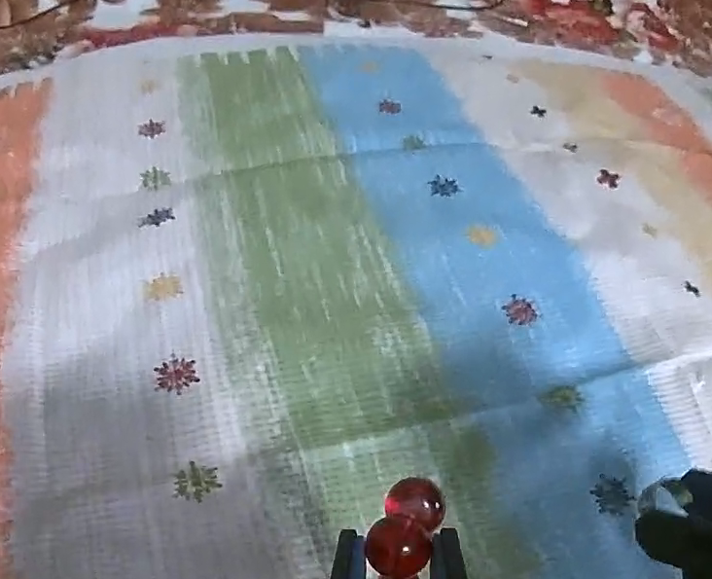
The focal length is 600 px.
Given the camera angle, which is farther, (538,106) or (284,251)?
(538,106)

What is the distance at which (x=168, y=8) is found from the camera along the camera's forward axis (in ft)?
1.915

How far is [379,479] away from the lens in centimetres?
25.6

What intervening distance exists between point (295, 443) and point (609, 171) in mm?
347

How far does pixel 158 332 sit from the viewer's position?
0.975 feet

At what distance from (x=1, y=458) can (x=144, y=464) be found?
73 millimetres

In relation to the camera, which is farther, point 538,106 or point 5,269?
point 538,106

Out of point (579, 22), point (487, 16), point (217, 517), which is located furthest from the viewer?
point (579, 22)

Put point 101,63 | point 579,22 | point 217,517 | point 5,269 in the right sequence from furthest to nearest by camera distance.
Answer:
1. point 579,22
2. point 101,63
3. point 5,269
4. point 217,517

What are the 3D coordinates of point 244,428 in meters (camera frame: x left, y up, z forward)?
(0.052, -0.063, 0.266)

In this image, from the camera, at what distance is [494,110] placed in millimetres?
501

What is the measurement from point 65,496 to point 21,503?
2.2cm

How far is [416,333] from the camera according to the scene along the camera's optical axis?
0.316m

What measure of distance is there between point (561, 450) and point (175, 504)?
186 mm

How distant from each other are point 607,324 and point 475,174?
5.88 inches

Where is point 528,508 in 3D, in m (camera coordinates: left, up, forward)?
(-0.080, -0.099, 0.253)

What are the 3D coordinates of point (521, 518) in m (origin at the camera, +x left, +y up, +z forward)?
(-0.076, -0.102, 0.250)

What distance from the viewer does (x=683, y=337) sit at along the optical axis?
13.38 inches

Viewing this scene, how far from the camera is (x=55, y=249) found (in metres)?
0.330

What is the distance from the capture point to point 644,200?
0.433 meters

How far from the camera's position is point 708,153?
0.532m

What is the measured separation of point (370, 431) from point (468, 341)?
0.079 m
